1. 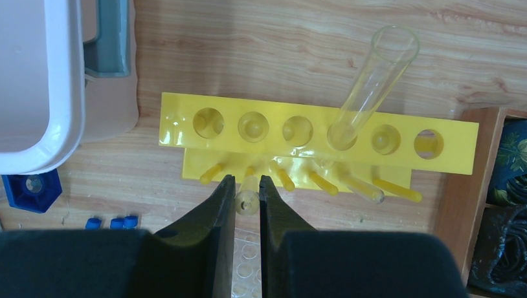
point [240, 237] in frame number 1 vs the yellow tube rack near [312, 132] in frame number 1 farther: point [240, 237] in frame number 1
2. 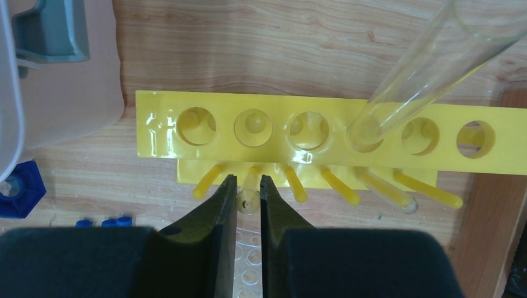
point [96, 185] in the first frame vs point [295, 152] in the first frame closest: point [295, 152] in the first frame
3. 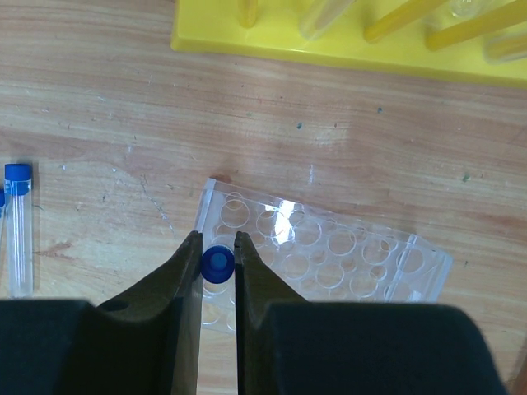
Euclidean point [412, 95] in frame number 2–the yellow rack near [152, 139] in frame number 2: 13 centimetres
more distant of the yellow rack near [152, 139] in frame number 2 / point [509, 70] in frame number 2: point [509, 70] in frame number 2
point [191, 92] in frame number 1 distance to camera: 28 centimetres
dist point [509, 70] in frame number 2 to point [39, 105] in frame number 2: 35 centimetres
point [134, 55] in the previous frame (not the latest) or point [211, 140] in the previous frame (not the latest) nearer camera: point [211, 140] in the previous frame (not the latest)
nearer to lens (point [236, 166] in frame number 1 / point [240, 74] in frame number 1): point [236, 166] in frame number 1
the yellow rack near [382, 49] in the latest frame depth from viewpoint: 18 centimetres
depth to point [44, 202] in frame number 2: 25 centimetres
